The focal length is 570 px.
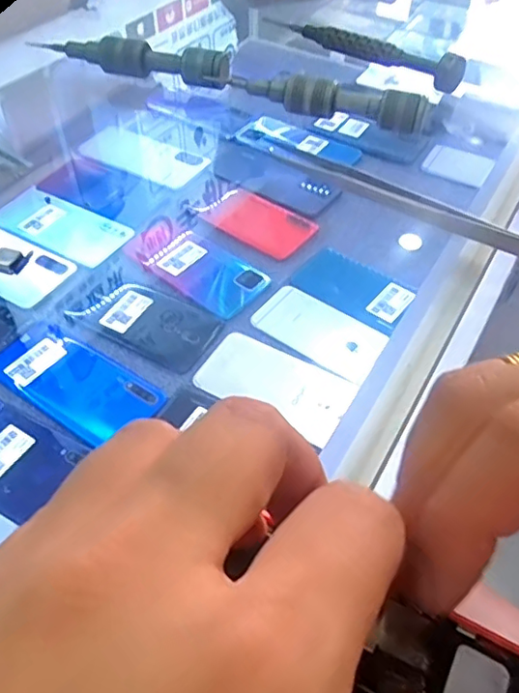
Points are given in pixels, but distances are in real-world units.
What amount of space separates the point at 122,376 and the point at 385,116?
337mm

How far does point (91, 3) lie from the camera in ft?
5.660

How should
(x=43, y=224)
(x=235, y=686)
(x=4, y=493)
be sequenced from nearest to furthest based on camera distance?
(x=235, y=686) < (x=4, y=493) < (x=43, y=224)

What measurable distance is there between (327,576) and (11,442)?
0.447 m

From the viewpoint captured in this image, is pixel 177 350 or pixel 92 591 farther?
pixel 177 350

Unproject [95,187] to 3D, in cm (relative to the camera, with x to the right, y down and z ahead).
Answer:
(-19.7, -19.2, 69.0)

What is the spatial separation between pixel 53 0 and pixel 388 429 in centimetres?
196.8

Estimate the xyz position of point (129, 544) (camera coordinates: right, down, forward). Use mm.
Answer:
(-18, 27, 77)

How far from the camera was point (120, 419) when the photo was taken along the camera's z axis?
1.595 ft

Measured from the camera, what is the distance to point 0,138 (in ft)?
5.315

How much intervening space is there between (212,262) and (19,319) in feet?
0.659

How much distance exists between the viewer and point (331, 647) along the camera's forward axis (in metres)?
0.070

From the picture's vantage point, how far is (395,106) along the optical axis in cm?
26.3

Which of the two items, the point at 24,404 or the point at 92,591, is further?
the point at 24,404

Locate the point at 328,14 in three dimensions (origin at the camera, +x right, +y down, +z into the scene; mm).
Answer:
(135, -652, 1125)

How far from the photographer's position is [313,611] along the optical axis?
73mm

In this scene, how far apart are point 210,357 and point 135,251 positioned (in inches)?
6.65

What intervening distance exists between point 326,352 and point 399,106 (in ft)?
0.977

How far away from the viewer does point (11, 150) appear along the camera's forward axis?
1641 mm

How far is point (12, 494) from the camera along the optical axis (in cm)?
44.4

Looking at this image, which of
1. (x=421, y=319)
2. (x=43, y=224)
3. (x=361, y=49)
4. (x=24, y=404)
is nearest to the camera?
(x=421, y=319)

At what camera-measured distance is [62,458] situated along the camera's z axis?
460 millimetres

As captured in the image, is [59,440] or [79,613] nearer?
[79,613]
